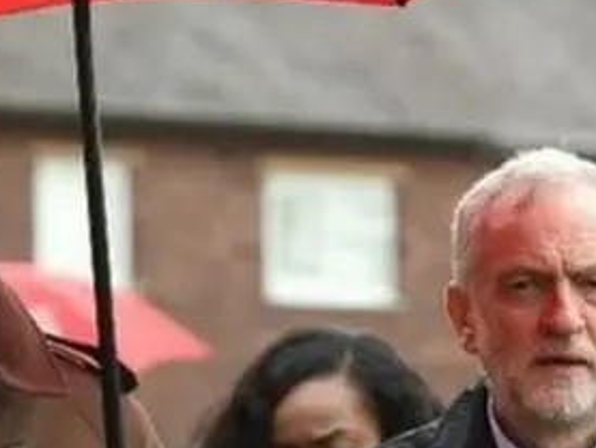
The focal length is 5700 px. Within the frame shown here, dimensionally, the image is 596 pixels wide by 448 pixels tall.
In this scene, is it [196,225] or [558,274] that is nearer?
[558,274]

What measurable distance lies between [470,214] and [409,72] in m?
57.6

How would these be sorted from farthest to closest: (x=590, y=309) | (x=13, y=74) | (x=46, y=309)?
(x=13, y=74)
(x=46, y=309)
(x=590, y=309)

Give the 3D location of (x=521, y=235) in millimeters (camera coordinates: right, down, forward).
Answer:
(320, 17, 8150)

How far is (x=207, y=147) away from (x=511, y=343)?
52515 mm

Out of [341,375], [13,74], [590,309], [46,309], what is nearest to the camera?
[590,309]

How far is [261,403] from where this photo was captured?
1086 centimetres

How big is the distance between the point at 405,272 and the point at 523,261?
55.4 metres

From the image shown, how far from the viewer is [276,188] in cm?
6214

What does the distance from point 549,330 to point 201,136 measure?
52.3 m

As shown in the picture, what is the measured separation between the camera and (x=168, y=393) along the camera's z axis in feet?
198

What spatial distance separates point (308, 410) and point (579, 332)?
9.04 feet

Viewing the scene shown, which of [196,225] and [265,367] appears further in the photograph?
[196,225]

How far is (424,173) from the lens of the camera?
63.6 m

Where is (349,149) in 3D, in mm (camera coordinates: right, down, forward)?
(568, -817, 62720)

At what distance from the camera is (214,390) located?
60.9m

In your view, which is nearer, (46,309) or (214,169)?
(46,309)

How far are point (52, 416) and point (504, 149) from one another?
56530 millimetres

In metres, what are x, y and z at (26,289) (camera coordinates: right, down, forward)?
(-0.97, 0.24, 20.45)

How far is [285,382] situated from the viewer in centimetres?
1084

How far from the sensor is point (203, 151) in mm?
60341

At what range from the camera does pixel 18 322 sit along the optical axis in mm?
8399

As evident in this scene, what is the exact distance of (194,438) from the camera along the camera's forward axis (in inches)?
446
